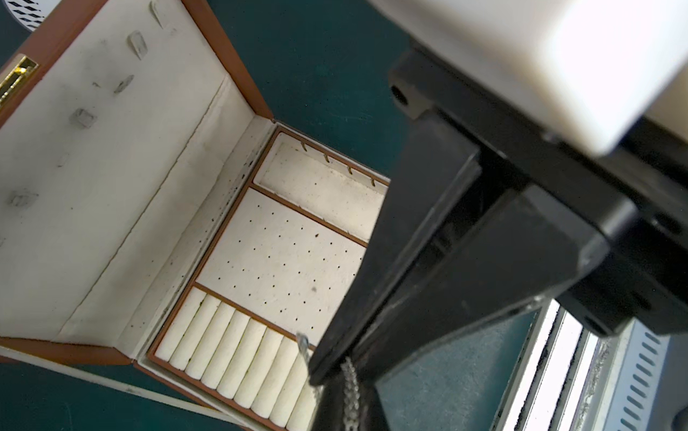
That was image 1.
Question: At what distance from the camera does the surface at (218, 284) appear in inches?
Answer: 12.1

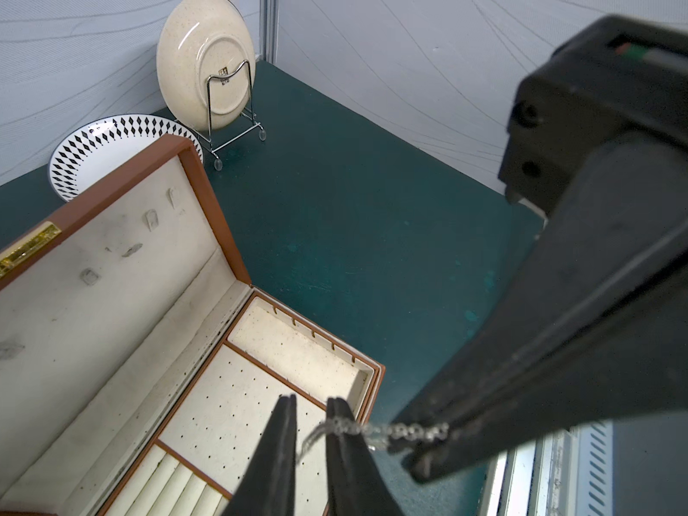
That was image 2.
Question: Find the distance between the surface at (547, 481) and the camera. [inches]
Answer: 14.2

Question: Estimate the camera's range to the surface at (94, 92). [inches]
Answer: 16.8

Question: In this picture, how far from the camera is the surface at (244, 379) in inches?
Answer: 10.7

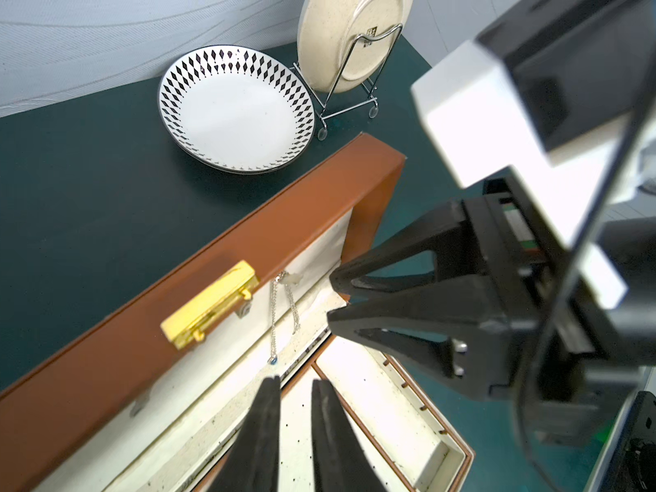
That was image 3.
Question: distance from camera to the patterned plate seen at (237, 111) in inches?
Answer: 15.2

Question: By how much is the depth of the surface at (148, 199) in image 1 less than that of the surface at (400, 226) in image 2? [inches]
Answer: 9.3

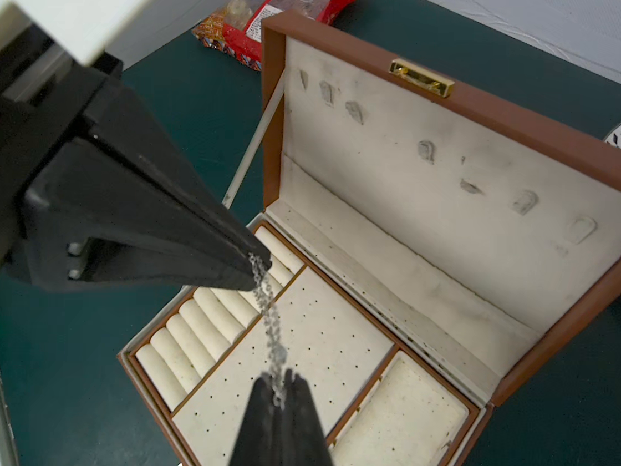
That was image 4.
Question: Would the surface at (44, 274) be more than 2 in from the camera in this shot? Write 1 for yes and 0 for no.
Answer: 1

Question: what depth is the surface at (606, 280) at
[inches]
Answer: 7.8

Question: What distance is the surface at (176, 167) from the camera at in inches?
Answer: 4.3

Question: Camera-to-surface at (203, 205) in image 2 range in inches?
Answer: 9.2

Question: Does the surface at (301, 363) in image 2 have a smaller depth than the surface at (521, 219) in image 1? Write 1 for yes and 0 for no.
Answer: 0

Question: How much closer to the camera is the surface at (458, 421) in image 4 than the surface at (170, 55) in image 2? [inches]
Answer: 2.6

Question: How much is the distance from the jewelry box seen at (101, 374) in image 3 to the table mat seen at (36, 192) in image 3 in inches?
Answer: 13.0

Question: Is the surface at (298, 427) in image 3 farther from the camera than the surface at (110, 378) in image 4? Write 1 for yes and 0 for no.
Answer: 0

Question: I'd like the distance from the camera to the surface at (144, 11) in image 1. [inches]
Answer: 8.6

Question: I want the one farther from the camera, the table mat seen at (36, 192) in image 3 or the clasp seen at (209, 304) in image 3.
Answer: table mat

